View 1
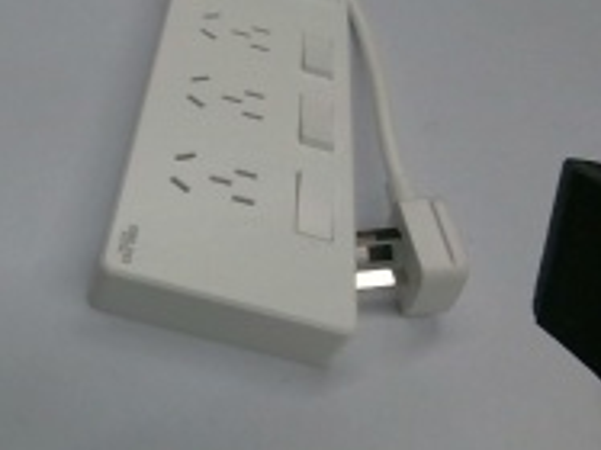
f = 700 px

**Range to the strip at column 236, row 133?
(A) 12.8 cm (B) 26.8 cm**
B

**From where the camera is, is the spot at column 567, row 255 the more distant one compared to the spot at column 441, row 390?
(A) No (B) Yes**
A

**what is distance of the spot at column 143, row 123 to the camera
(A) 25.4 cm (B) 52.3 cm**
A

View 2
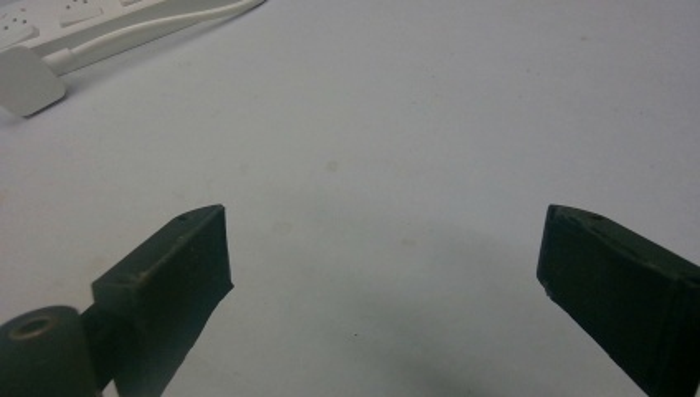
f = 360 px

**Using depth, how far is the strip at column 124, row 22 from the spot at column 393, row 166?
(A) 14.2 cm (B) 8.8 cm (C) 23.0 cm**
C

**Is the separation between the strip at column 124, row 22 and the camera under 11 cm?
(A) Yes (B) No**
B

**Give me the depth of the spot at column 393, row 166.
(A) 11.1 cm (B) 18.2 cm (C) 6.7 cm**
B

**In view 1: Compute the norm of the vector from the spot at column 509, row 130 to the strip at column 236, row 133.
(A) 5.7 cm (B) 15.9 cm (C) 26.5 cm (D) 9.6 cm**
B

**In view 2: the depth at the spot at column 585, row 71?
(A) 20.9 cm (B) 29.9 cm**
A

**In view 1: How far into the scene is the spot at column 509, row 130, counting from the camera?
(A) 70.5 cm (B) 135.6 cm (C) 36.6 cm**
C

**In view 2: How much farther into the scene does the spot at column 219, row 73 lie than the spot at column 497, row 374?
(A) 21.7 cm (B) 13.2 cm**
B

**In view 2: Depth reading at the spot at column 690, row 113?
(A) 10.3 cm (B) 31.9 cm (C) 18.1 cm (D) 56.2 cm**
C

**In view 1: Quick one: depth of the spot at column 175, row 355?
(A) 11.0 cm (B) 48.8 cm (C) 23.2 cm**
C

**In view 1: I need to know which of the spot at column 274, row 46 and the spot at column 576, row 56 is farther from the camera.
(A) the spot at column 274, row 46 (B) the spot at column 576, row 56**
B

